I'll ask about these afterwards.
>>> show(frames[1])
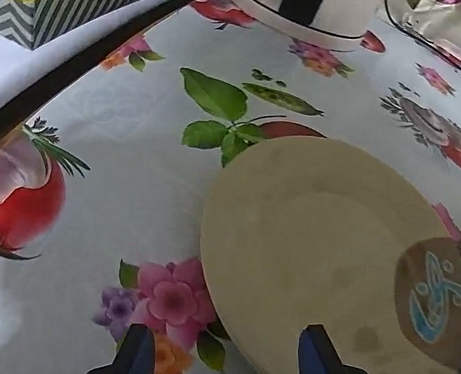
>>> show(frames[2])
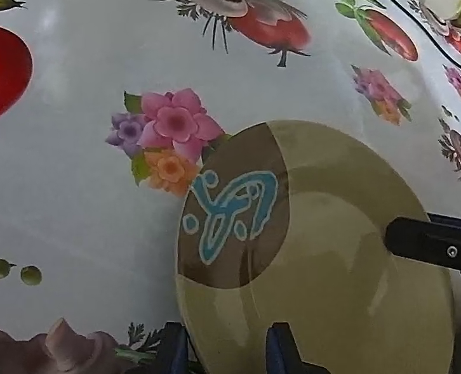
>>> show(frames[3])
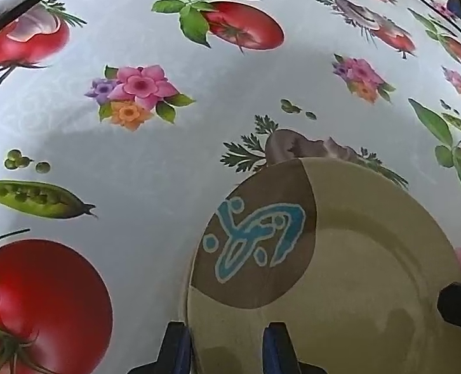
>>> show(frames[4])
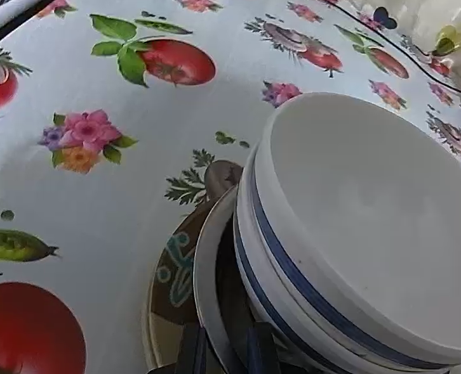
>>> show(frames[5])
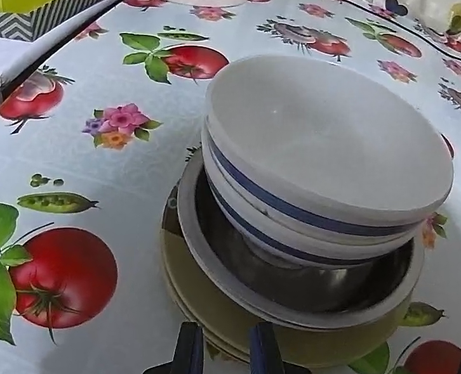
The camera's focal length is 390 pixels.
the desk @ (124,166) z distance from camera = 27.0 centimeters
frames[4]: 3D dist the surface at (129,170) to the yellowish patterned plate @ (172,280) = 9.2 centimeters
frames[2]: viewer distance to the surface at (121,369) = 11.7 centimeters
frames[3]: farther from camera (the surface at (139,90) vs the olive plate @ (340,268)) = the surface at (139,90)
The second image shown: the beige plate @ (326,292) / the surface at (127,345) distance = 8.5 centimeters
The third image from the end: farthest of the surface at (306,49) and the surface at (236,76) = the surface at (306,49)
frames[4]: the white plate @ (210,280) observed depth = 13.0 centimeters
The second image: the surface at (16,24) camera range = 16.4 centimeters
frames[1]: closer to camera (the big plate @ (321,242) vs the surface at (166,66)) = the big plate @ (321,242)
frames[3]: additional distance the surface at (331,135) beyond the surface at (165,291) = 8.5 centimeters
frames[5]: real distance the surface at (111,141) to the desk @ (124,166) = 3.0 centimeters
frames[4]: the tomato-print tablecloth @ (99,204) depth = 20.8 centimeters
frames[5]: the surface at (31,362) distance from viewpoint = 17.0 centimeters
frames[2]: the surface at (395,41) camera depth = 33.2 centimeters
